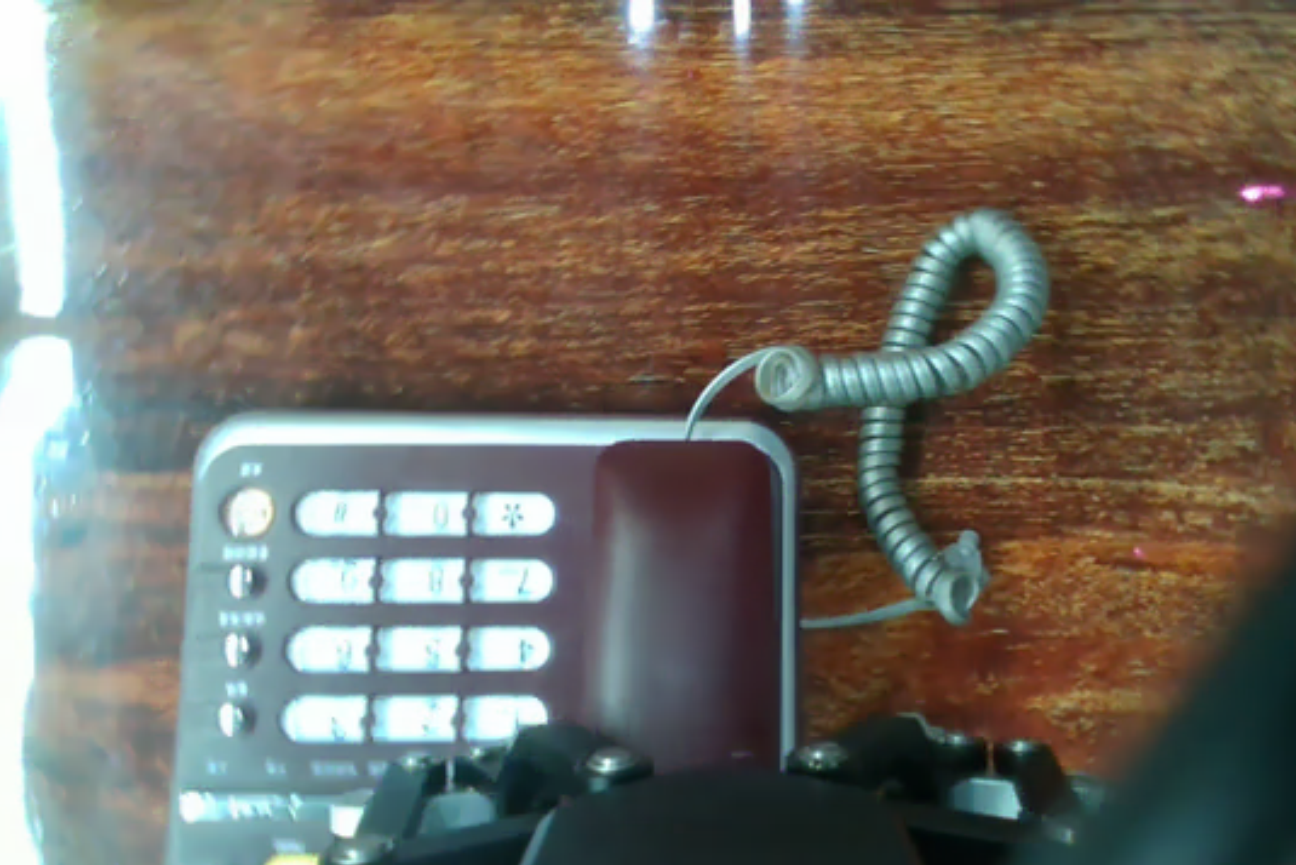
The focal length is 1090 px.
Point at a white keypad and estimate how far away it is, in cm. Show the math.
Position in the image: (335, 512)
Edge pixels: (296, 513), (376, 513)
Apparent size = 376 - 296 = 80 px
Real size ~ 2.1 cm
Depth = focal length * real size / apparent size = 1090 * 2.1 / 80 = 28.6 cm
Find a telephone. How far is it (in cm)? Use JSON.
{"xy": [476, 577], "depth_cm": 29.5}
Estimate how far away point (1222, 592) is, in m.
0.34
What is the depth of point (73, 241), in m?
0.32
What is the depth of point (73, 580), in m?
0.32
